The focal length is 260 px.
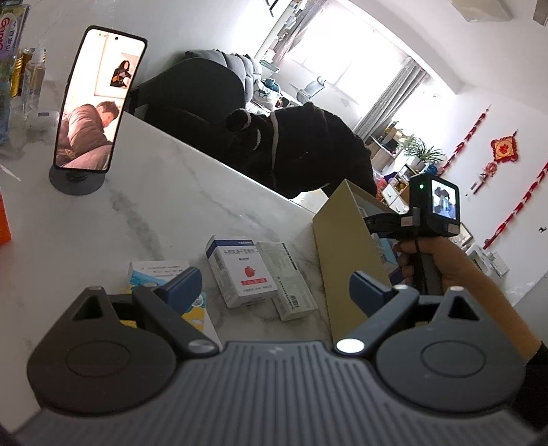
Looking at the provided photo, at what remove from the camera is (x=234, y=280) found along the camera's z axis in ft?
0.87

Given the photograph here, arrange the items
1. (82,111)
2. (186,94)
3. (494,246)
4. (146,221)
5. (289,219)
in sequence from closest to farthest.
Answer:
(82,111), (146,221), (289,219), (186,94), (494,246)

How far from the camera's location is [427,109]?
3520mm

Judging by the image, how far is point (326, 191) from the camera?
111.2 centimetres

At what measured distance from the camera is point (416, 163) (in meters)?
2.98

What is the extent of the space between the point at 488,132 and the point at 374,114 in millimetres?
2208

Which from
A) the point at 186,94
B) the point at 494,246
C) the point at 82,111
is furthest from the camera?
the point at 494,246

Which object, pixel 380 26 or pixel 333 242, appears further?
pixel 380 26

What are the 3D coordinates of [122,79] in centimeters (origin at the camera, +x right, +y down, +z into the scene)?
(-16.0, -14.1, 20.3)

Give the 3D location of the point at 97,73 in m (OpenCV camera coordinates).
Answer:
(-0.179, -0.143, 0.180)

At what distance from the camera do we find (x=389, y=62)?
11.817 ft

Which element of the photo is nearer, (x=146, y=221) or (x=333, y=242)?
(x=146, y=221)

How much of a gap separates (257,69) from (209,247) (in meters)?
2.99

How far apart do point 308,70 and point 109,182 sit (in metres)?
4.31

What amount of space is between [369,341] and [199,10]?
129.4 cm

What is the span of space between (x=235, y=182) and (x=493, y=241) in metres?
2.45

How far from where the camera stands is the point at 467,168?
2.36 metres

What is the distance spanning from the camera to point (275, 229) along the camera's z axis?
1.414 ft

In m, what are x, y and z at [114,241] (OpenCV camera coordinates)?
(-0.178, 0.028, 0.241)

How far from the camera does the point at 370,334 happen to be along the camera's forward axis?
0.07 metres

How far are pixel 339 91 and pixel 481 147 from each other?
2.58 meters

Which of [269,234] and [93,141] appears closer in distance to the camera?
[93,141]

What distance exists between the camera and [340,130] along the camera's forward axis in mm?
996
